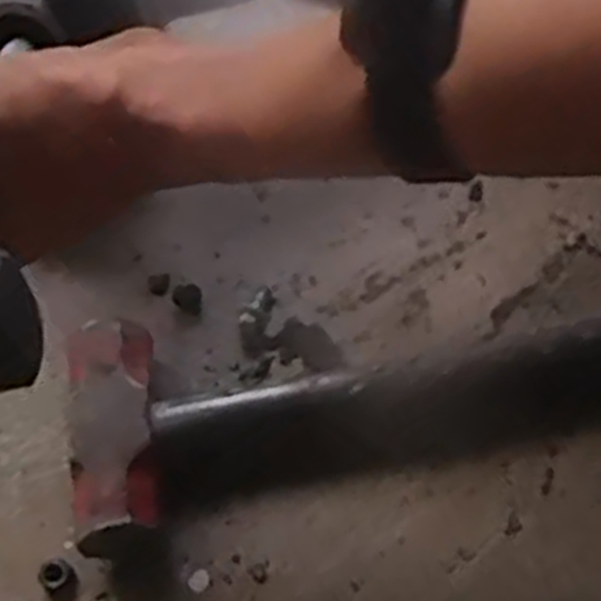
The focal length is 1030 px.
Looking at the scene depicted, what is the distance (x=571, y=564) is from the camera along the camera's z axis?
17.52 inches

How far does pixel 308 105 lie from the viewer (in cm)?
31.8

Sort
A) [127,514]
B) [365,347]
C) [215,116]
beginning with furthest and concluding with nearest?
1. [365,347]
2. [127,514]
3. [215,116]

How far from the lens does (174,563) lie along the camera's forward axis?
47.0cm

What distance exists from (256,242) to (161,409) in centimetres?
11.4

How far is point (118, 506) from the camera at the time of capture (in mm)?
452

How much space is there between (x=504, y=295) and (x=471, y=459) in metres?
0.087

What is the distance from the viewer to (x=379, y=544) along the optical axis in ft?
1.522

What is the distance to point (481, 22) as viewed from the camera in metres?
0.287

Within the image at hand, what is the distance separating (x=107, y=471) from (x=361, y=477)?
11.7cm

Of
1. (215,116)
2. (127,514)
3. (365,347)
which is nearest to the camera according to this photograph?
(215,116)

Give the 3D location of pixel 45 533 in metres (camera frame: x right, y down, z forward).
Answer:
(-0.120, 0.110, 0.490)

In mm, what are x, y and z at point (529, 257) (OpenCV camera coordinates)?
(116, -22, 519)

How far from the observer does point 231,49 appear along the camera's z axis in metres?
0.345

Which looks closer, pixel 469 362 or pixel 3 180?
pixel 3 180

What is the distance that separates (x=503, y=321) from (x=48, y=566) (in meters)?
0.244

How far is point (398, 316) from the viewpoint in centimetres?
51.6

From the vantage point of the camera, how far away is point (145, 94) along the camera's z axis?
1.112ft

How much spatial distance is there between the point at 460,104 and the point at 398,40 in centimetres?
2.6

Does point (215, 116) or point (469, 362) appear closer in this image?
point (215, 116)

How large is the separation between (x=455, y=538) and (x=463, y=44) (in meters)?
0.247

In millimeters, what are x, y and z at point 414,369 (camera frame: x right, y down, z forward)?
(53, 32, 475)

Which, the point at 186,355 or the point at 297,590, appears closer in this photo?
the point at 297,590
